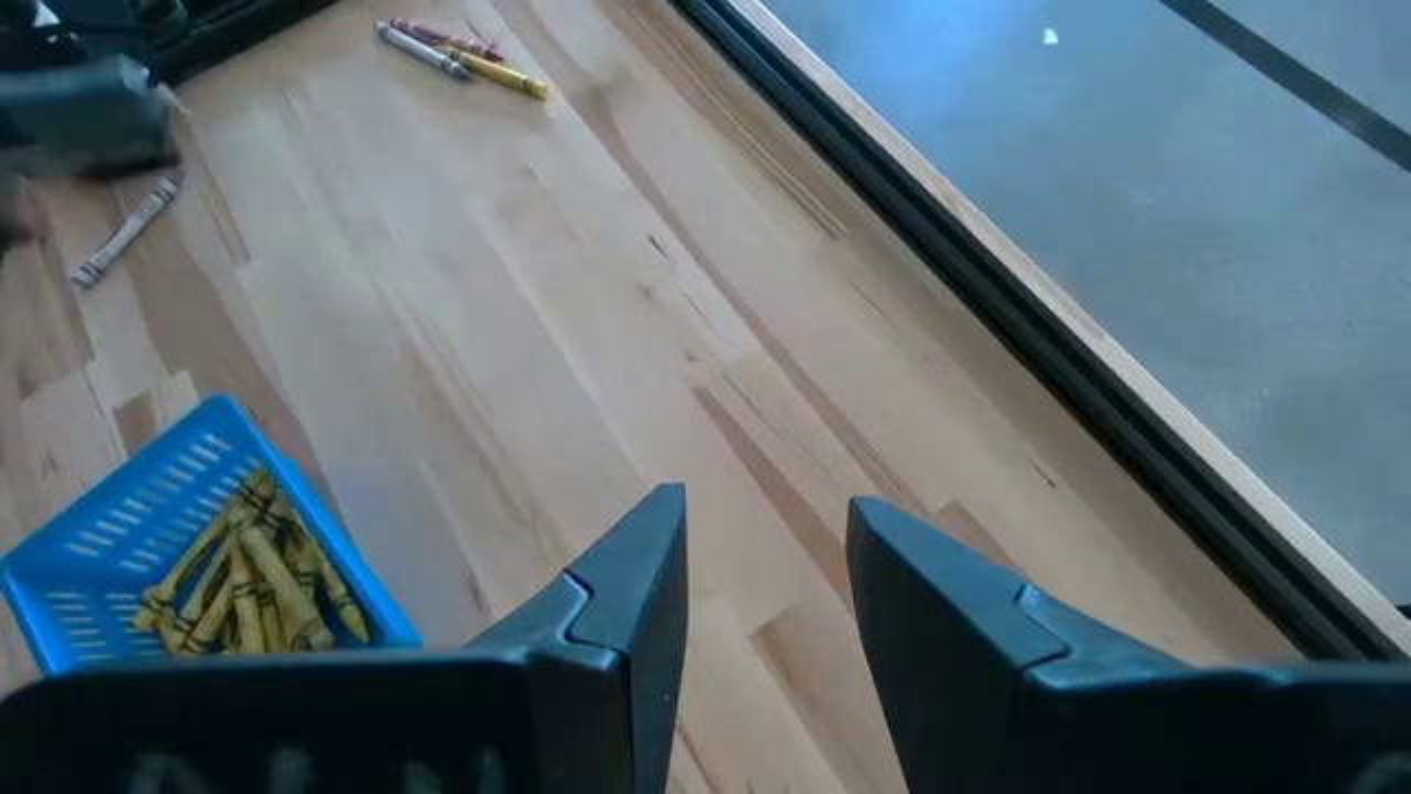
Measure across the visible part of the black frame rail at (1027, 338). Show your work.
True span ~ 2.5 cm
Endpoints: (1014, 352), (1053, 313)
Span in the image = sqrt((1053 - 1014)**2 + (352 - 313)**2) = 55 px
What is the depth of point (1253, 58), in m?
1.47
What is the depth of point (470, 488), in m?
0.35
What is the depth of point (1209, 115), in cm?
142.7
